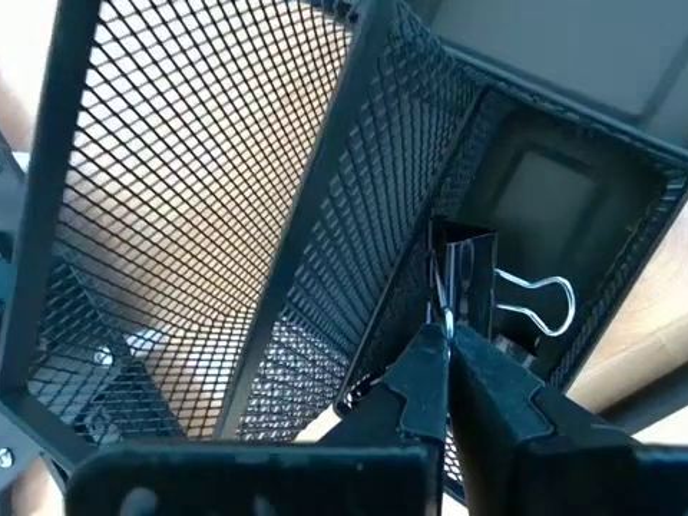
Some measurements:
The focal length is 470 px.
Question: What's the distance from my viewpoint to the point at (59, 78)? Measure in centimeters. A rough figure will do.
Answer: 9 cm.

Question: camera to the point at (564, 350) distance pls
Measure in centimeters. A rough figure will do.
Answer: 14 cm.

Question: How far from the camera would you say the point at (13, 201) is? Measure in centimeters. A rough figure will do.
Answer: 24 cm.

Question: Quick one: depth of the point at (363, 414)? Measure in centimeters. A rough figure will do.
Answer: 6 cm.

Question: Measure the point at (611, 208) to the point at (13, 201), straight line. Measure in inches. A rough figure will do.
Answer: 10 in.

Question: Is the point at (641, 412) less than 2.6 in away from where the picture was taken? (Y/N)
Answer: N.

